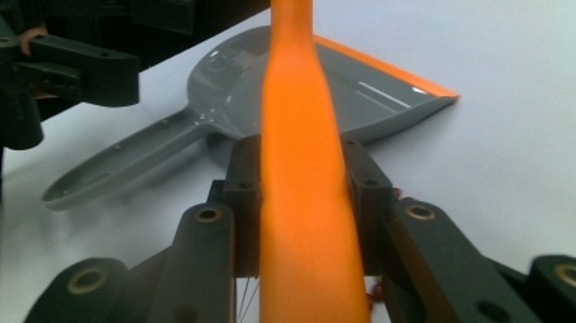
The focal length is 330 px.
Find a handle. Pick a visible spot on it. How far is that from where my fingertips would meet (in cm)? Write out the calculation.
Where the fingertips would meet: at (290, 161), depth ~ 11.2 cm
Handle: at (113, 169), depth ~ 19.8 cm
Ahead = object depth - fingertip depth = 19.8 - 11.2 = 8.6 cm
Right of the fingertips ~ -10.0 cm
Down from the fingertips ~ 1.0 cm
Distance = sqrt(ahead**2 + right**2 + down**2) = sqrt(8.6**2 + (-10.0)**2 + 1.0**2) = 13.2 cm
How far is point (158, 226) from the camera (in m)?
0.202
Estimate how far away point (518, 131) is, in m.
0.188
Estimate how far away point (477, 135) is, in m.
0.193
